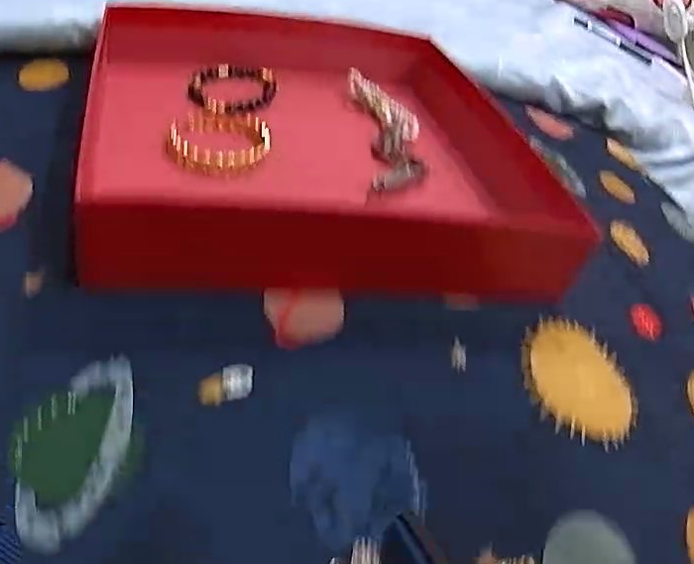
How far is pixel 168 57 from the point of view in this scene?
402 millimetres

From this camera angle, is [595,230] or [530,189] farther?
[530,189]

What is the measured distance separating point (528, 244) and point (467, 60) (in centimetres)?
28.3

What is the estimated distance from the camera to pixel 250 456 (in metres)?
0.20

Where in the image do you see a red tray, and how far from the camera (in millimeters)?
(324, 257), 255 millimeters

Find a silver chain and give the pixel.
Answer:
[392, 127]

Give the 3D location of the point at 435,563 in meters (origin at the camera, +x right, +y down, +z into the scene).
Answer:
(0.018, 0.048, 0.098)

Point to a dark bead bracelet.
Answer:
(233, 88)

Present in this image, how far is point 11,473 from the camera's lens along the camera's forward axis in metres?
0.17

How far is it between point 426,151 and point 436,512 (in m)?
0.26

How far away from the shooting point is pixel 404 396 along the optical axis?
0.801ft

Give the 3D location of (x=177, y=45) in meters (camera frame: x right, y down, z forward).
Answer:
(-0.110, -0.171, 0.399)

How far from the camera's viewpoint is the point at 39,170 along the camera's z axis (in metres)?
0.29

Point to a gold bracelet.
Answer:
(217,142)

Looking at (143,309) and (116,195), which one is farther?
(143,309)

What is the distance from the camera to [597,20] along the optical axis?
3.144ft

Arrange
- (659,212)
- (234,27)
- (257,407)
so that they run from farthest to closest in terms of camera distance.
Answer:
(659,212), (234,27), (257,407)

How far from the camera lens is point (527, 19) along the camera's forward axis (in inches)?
28.70

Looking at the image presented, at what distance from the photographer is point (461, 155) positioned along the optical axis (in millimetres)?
409

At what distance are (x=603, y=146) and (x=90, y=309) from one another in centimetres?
49.5

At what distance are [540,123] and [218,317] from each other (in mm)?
381
